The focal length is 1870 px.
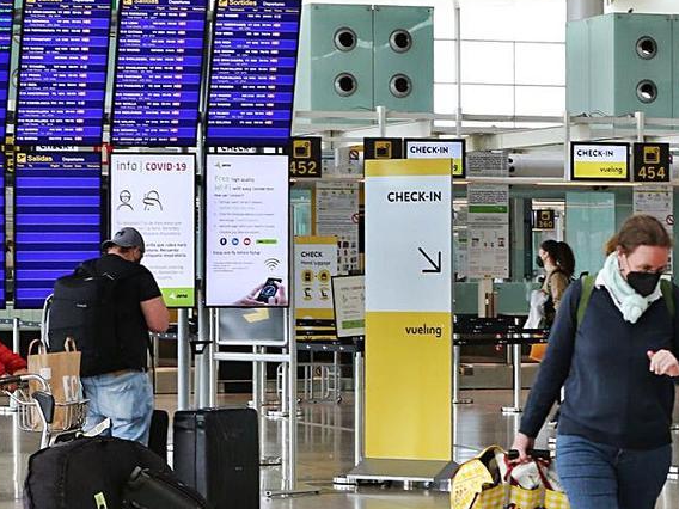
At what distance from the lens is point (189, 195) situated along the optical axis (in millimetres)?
10895

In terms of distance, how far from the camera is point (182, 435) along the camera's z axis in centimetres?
955

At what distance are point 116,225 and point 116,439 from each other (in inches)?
129

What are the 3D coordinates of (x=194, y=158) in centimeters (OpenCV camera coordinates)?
(-85, -56, 1096)

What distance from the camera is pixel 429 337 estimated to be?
11.4 metres

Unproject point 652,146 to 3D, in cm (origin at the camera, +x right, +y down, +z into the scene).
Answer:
(249, -86, 1490)

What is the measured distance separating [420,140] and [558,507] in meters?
8.63

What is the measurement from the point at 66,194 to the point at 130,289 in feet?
7.24

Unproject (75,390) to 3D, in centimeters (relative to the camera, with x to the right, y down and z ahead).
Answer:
(-113, 58, 800)

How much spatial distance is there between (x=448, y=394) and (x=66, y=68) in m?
3.04

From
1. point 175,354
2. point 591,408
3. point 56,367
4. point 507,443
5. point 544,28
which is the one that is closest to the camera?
point 591,408

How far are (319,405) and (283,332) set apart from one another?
817 cm

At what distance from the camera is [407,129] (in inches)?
731

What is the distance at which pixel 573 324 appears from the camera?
5900 millimetres

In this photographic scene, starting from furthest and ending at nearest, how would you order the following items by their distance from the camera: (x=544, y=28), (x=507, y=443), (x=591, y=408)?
(x=544, y=28)
(x=507, y=443)
(x=591, y=408)

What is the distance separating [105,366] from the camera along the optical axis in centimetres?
868

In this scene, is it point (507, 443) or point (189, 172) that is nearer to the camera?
point (189, 172)

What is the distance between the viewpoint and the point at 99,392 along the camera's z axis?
28.7ft

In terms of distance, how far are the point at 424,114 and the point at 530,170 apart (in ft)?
6.46

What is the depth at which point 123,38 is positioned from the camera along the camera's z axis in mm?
10927

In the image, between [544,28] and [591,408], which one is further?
[544,28]

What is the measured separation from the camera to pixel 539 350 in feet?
56.9

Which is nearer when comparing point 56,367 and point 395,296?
point 56,367
